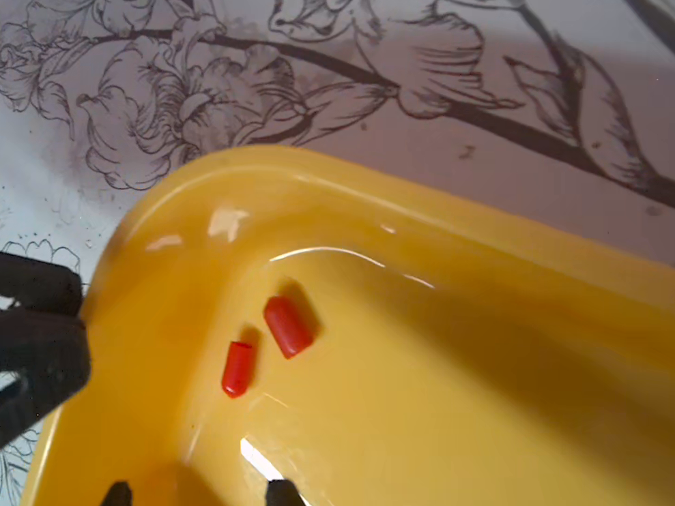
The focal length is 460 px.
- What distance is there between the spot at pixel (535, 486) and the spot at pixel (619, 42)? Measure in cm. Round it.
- About 11 cm.
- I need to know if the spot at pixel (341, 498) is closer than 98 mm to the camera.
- No.
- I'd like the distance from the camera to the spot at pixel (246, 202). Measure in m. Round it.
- About 0.12 m.
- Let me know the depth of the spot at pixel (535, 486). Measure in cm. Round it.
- About 14 cm.
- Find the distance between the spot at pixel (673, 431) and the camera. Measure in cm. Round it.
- About 14 cm.
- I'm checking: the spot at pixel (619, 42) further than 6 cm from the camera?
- Yes.
